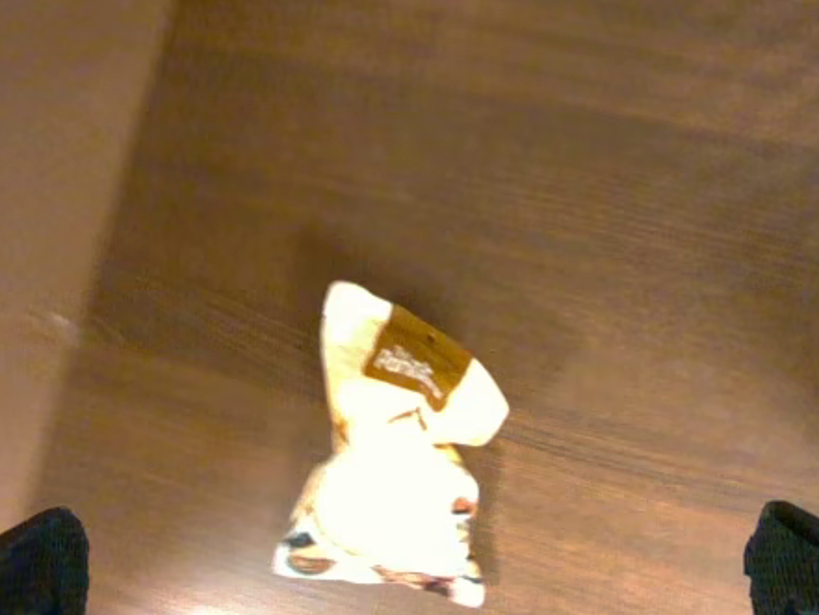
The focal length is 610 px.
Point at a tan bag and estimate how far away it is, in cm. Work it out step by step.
Location: (396, 456)
Edge pixels: (378, 582), (421, 320)
Size in the image = √((421 - 378)² + (582 - 320)²) = 266 px
True size ≈ 19.7 cm
Depth = focal length × true size / size in the image = 610 × 19.7 / 266 = 45.2 cm
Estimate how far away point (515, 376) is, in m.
0.460
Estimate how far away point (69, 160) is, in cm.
53.9
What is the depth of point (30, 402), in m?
0.521
